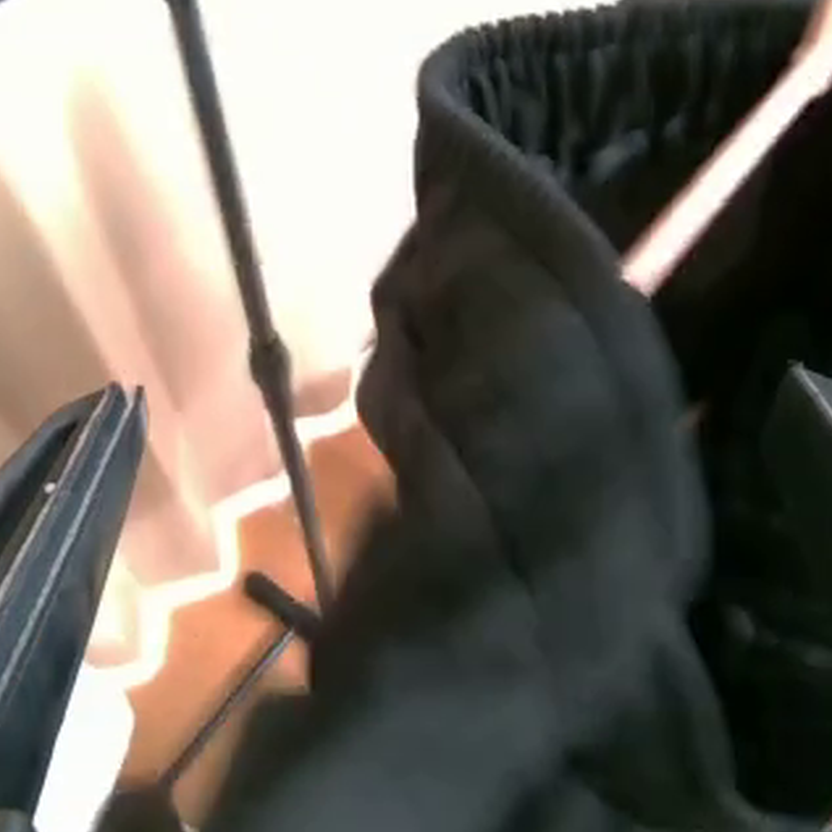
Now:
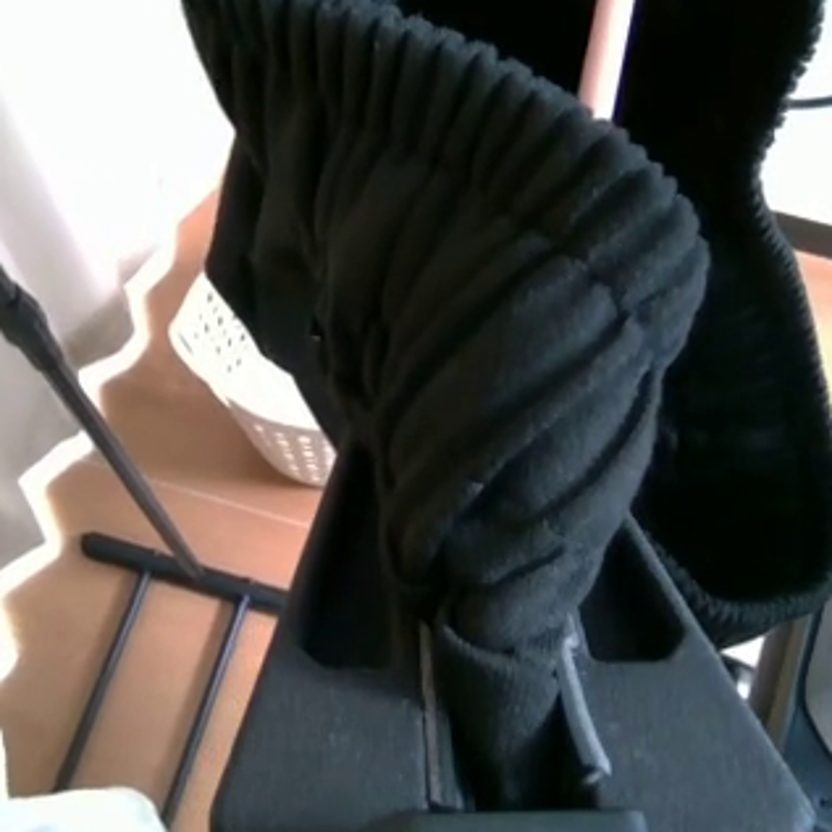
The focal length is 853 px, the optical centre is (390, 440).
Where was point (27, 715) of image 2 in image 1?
[153, 718]
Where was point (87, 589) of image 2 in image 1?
[239, 624]
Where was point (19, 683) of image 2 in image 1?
[157, 688]
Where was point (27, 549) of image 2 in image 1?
[201, 571]
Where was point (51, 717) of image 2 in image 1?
[170, 732]
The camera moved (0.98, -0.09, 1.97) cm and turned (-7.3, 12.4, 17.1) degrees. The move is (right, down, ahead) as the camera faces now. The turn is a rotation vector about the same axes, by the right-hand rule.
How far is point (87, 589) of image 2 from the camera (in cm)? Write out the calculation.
Same point in image 1: (239, 624)
Lens distortion: small
Corrected for the turn = (239, 624) rotated by (7.3, -12.4, -17.1) degrees = (95, 586)
Parallax in x = 95 − 87 = 8 px, too small to triangulate
Depth ≈ 135.7 cm
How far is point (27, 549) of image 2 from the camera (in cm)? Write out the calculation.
Same point in image 1: (201, 571)
Lens distortion: small
Corrected for the turn = (201, 571) rotated by (7.3, -12.4, -17.1) degrees = (36, 548)
Parallax in x = 36 − 27 = 9 px, too small to triangulate
Depth ≈ 135.1 cm
